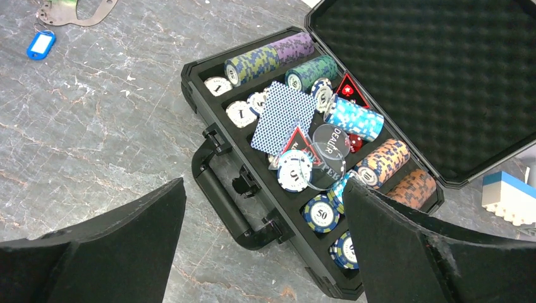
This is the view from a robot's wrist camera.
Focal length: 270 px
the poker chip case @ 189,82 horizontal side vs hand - Left.
